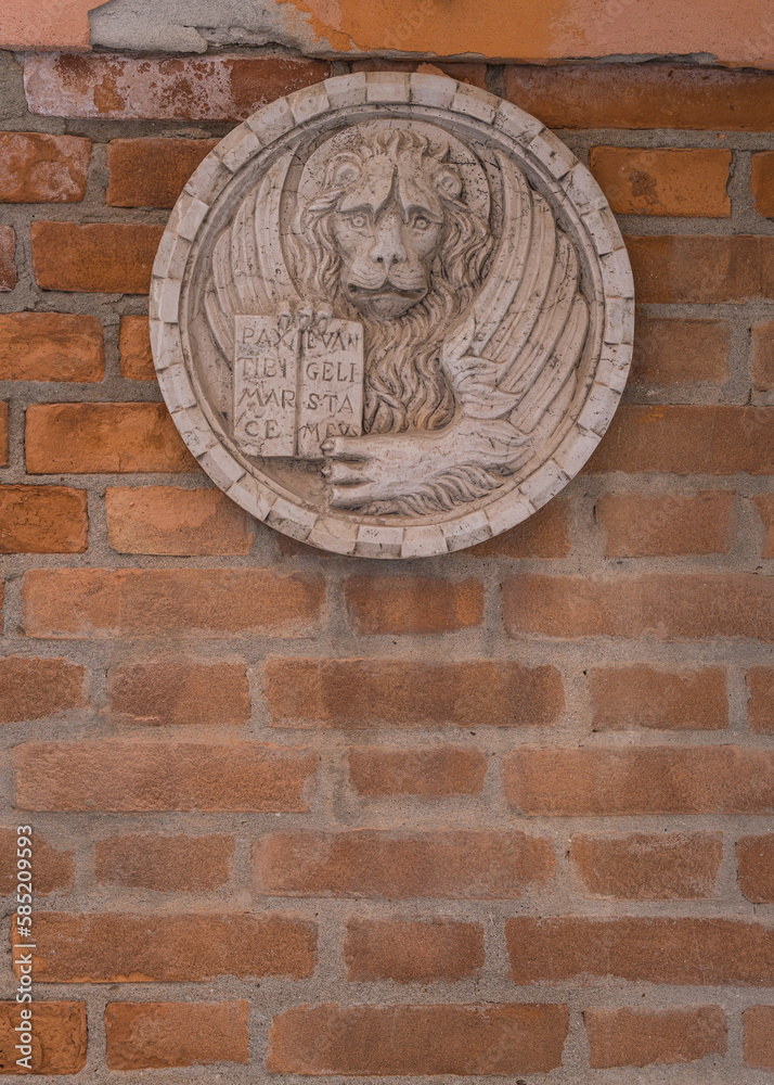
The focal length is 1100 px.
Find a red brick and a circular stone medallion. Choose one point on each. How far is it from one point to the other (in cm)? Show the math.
Red brick: pixel (163, 84), depth ~ 91.0 cm
Circular stone medallion: pixel (391, 314), depth ~ 90.4 cm
Gap in the image plane ~ 26.9 cm
Depth gap = 91.0 - 90.4 = 0.6 cm
Straight-line distance = sqrt(gap in the image plane**2 + depth gap**2) = sqrt(26.9**2 + 0.6**2) = 26.9 cm
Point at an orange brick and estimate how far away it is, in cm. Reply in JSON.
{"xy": [162, 776], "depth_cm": 91.9}
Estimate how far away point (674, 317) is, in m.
0.93
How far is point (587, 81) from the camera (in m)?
0.92
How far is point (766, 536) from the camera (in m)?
0.94
